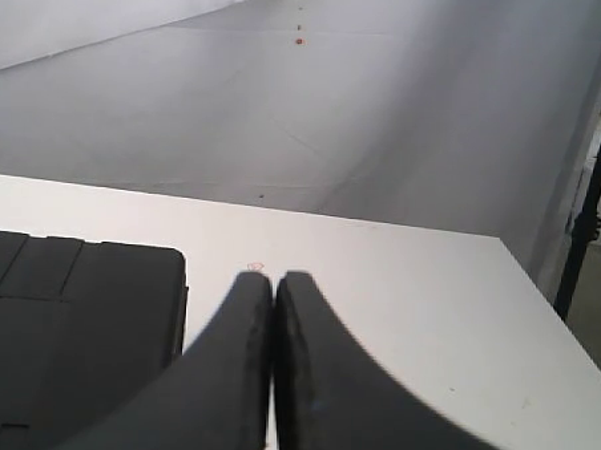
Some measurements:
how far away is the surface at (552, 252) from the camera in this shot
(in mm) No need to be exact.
about 1121 millimeters
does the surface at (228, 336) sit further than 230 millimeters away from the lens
no
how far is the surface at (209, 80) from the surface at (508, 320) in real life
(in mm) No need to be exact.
about 553 millimeters
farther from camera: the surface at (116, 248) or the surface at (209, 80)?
the surface at (209, 80)
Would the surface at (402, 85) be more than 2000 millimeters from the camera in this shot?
no
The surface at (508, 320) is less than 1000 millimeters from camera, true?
yes
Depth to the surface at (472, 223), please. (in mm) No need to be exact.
about 1090 millimeters
